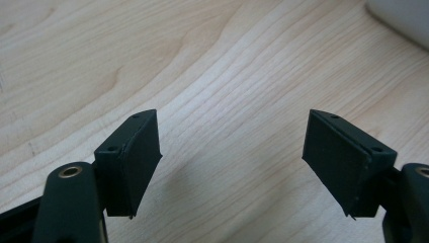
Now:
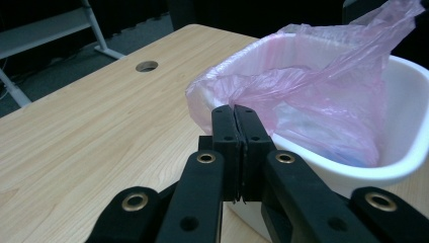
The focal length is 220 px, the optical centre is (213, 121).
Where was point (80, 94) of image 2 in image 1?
out of view
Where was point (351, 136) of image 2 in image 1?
out of view
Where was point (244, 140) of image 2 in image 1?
on the gripper
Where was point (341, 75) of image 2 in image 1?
out of view
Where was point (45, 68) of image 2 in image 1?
out of view
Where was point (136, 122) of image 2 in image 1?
out of view
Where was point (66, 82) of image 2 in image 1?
out of view
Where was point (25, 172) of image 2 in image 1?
out of view
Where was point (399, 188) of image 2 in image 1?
out of view
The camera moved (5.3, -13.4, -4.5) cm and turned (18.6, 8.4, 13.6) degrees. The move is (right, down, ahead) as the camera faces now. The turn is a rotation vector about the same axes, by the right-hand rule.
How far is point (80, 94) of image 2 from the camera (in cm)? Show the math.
Same point in image 1: out of view, so can't triangulate
Estimated depth ≈ 41.6 cm
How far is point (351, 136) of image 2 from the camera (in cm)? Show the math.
Same point in image 1: out of view, so can't triangulate
Estimated depth ≈ 14.8 cm
